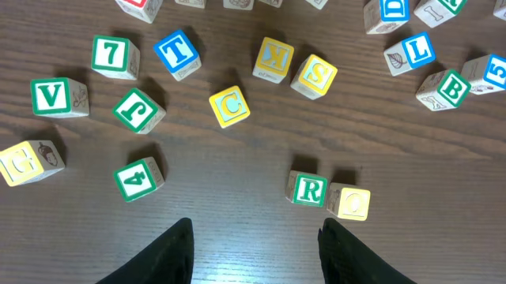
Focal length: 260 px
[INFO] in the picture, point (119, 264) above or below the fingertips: Below.
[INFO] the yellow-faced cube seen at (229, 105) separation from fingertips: 15 cm.
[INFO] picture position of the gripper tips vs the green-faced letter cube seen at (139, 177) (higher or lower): Lower.
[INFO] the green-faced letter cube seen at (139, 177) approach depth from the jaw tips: 12 cm.
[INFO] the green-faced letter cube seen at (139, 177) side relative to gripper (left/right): Left.
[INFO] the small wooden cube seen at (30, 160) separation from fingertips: 22 cm.
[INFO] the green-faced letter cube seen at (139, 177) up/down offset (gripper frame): Down by 5 cm.
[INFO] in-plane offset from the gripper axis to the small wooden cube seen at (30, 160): Left by 19 cm, down by 4 cm.
